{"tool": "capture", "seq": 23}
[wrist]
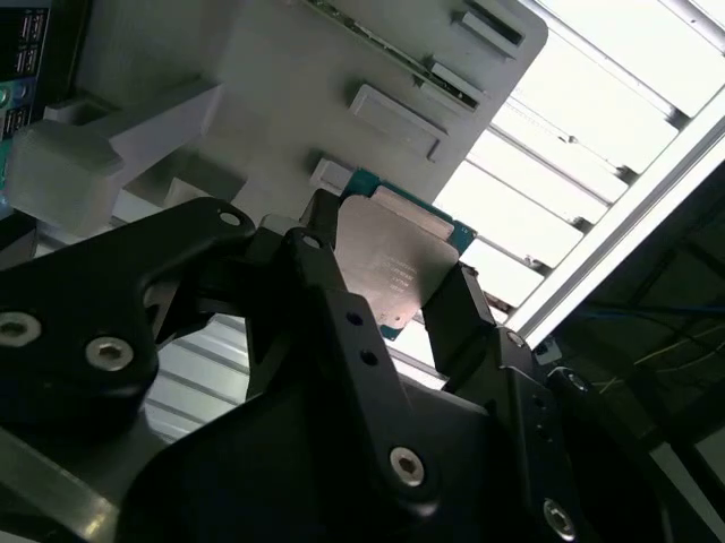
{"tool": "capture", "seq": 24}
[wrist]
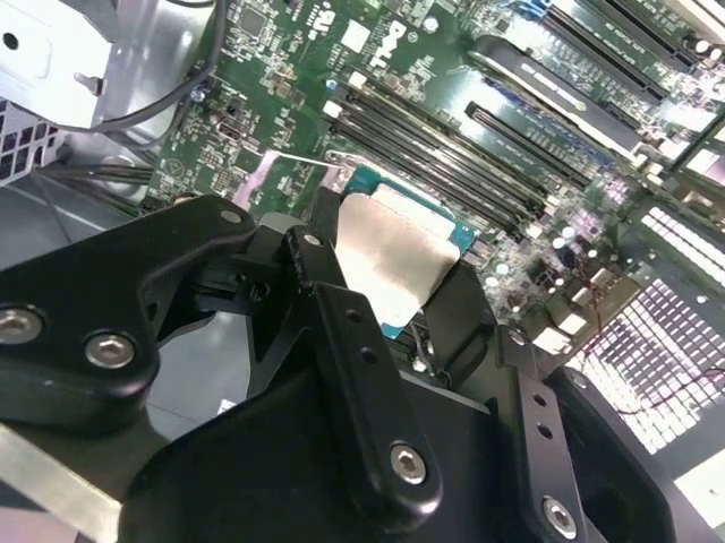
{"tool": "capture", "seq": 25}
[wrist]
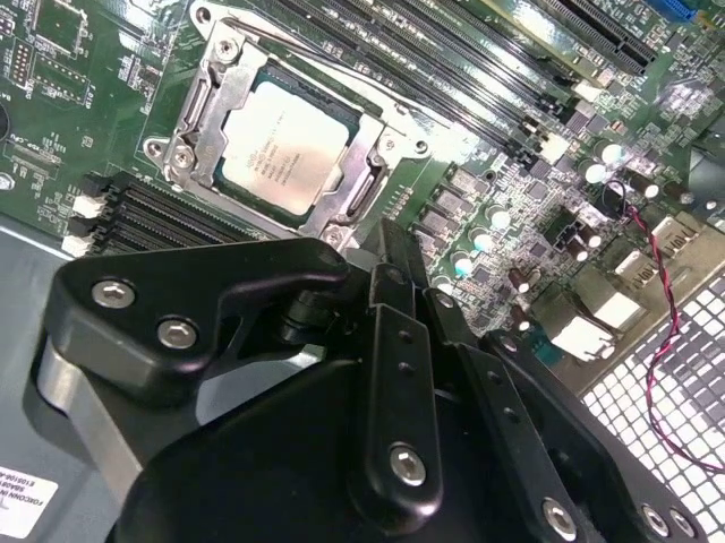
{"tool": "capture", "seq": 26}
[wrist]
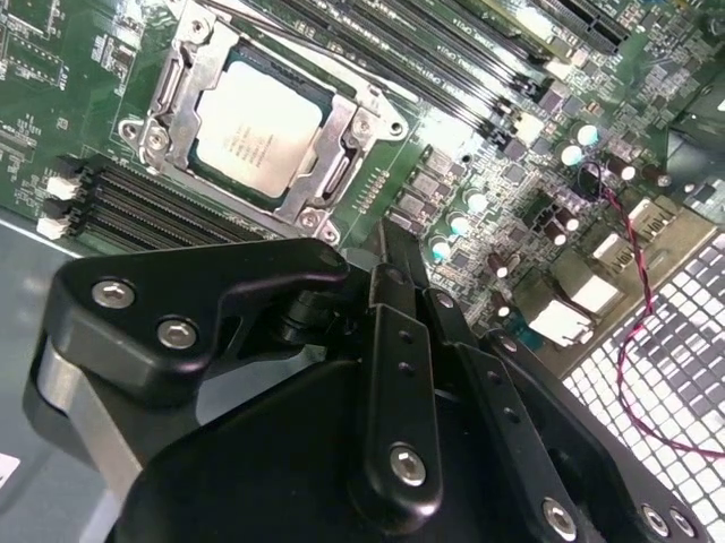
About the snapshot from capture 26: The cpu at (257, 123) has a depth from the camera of 17.6 cm.
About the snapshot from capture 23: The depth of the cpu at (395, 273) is 14.7 cm.
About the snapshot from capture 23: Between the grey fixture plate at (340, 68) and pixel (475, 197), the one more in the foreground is the grey fixture plate at (340, 68).
